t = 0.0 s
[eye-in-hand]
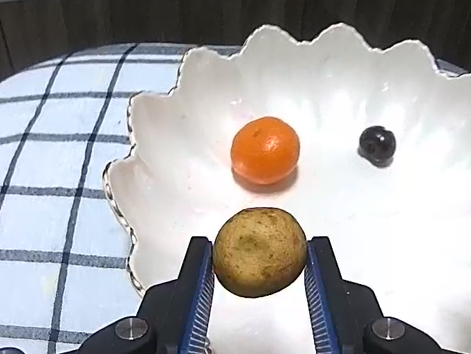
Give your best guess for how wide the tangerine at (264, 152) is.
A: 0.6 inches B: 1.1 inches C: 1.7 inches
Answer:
C
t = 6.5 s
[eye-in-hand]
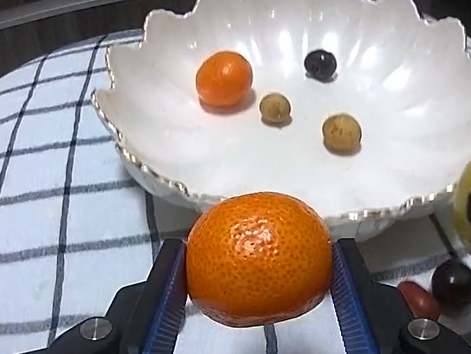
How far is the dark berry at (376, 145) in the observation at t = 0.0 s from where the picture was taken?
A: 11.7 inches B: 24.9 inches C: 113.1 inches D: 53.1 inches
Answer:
A
